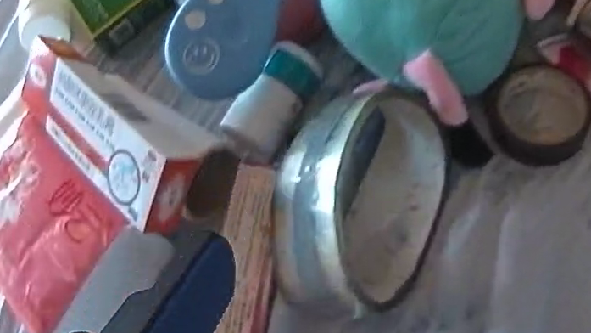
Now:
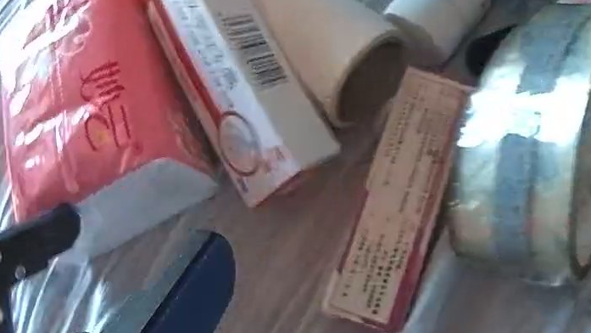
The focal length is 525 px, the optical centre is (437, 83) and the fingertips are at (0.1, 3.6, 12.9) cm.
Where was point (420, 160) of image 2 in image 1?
[254, 235]
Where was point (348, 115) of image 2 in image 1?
[200, 211]
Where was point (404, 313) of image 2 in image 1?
out of view
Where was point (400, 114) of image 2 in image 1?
[237, 202]
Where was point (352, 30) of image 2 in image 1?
[191, 146]
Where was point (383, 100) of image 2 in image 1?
[227, 194]
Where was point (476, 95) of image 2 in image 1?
[280, 179]
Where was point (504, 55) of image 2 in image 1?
[296, 145]
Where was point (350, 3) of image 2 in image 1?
[188, 125]
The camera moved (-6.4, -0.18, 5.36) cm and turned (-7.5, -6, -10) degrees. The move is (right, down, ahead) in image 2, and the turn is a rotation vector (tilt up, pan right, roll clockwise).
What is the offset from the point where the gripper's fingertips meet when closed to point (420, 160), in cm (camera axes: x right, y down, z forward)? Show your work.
Same point in image 1: (254, 235)
Lens distortion: too large to triangulate
Estimated depth ≈ 19.5 cm
Right of the camera = (x − centre x) × depth / focal length = (420 − 437) × 19.5 / 525 = -0.6 cm
Down from the camera = (y − centre y) × depth / focal length = (160 − 83) × 19.5 / 525 = 2.9 cm
Offset = (right, down, depth) − fingertips = (-0.6, 2.9, 19.5) − (0.1, 3.6, 12.9) = (-0.7, -0.7, 6.6) cm
Would the fingertips close on that exact spot? no
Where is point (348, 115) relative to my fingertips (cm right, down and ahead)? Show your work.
Same point in image 1: (200, 211)
Lens distortion: too large to triangulate
Estimated depth ≈ 20.9 cm
Right of the camera = (x − centre x) × depth / focal length = (348 − 437) × 20.9 / 525 = -3.5 cm
Down from the camera = (y − centre y) × depth / focal length = (115 − 83) × 20.9 / 525 = 1.3 cm
Offset = (right, down, depth) − fingertips = (-3.5, 1.3, 20.9) − (0.1, 3.6, 12.9) = (-3.6, -2.3, 8.0) cm
Would the fingertips close on that exact spot? no
